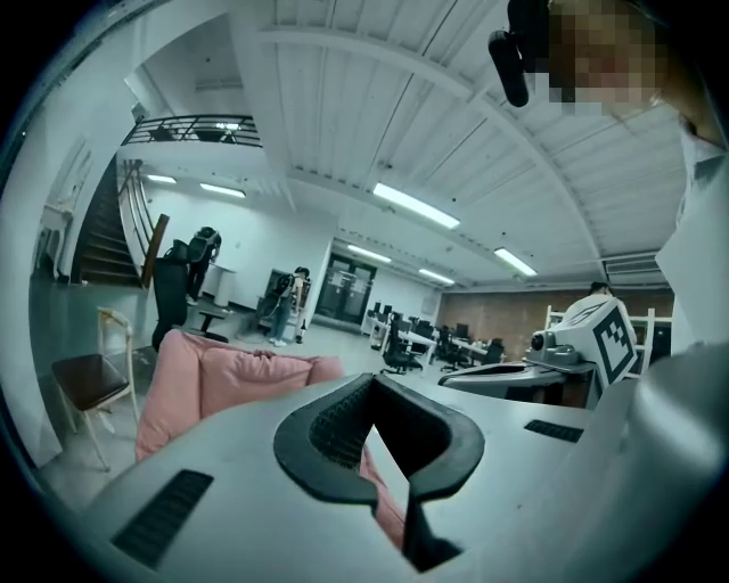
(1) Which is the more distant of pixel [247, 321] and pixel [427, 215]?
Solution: Pixel [247, 321].
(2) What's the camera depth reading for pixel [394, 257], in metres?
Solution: Approx. 4.61 m.
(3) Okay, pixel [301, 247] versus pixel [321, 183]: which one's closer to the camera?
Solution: Pixel [321, 183].
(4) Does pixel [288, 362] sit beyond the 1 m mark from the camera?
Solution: Nope.
